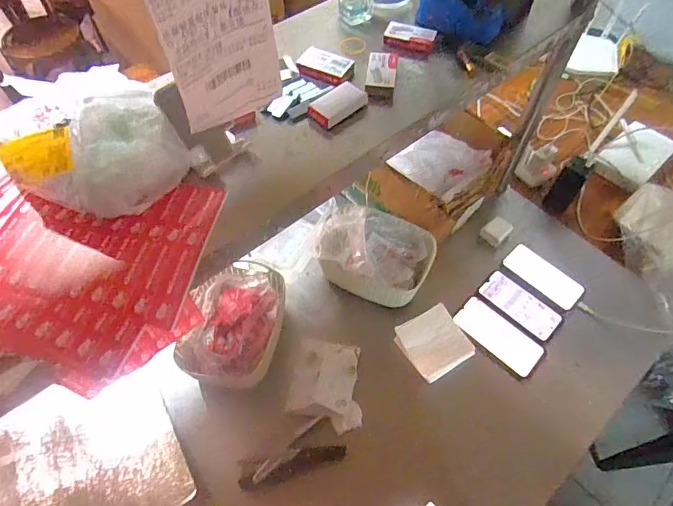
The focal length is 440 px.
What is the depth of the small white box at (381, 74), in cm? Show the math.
Opposite edges: (384, 52), (377, 100)
Physical size across the line of sight: about 6.3 cm
Apparent size = sqrt((384 - 377)^2 + (100 - 52)^2) = 49 px
Depth = focal length * physical size / apparent size = 440 * 6.3 / 49 = 56.6 cm
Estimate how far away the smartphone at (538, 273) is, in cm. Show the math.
Opposite edges: (509, 252), (577, 301)
Physical size across the line of sight: about 16.8 cm
Apparent size = sqrt((577 - 509)^2 + (301 - 252)^2) = 84 px
Depth = focal length * physical size / apparent size = 440 * 16.8 / 84 = 88.0 cm
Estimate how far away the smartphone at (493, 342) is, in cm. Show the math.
Opposite edges: (460, 308), (536, 366)
Physical size across the line of sight: about 17.8 cm
Apparent size = sqrt((536 - 460)^2 + (366 - 308)^2) = 96 px
Depth = focal length * physical size / apparent size = 440 * 17.8 / 96 = 81.6 cm
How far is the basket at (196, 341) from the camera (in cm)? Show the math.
Opposite edges: (259, 262), (210, 384)
Physical size across the line of sight: about 23.0 cm
Apparent size = sqrt((259 - 210)^2 + (384 - 262)^2) = 131 px
Depth = focal length * physical size / apparent size = 440 * 23.0 / 131 = 77.3 cm
